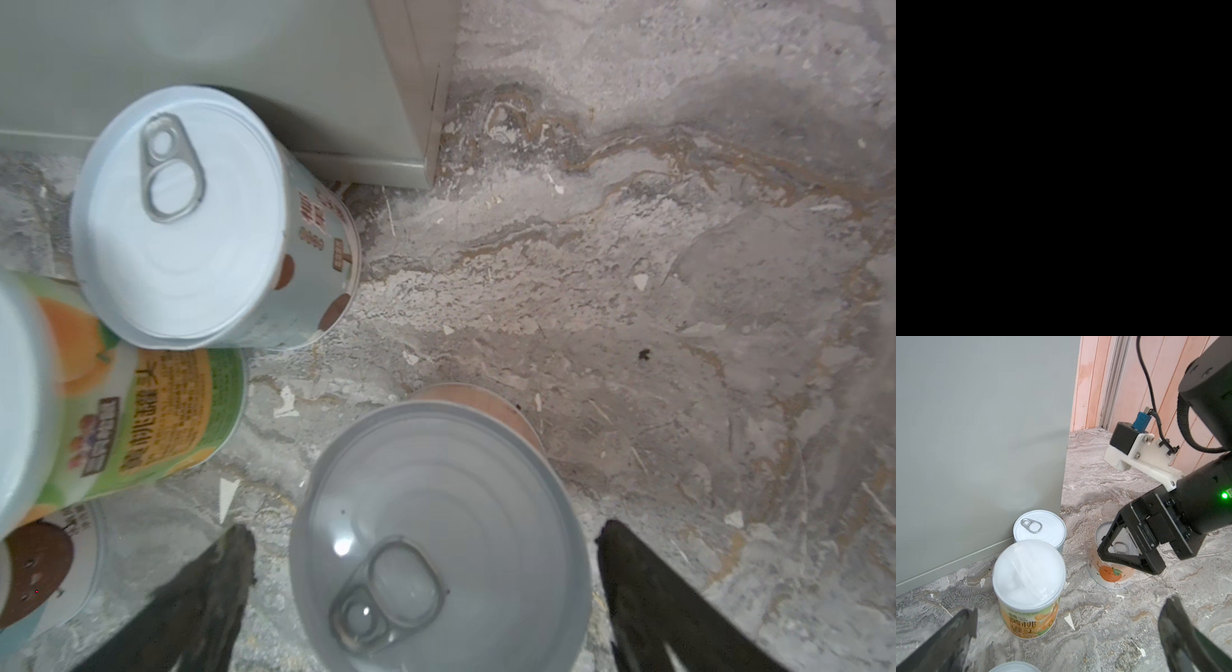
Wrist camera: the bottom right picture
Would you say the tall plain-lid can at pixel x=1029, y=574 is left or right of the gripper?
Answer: Left
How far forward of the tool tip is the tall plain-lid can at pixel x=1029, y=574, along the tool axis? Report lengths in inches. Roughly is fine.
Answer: 3 in
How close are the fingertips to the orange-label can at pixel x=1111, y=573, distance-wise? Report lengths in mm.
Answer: 180 mm
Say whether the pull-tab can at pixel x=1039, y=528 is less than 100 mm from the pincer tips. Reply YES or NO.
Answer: NO
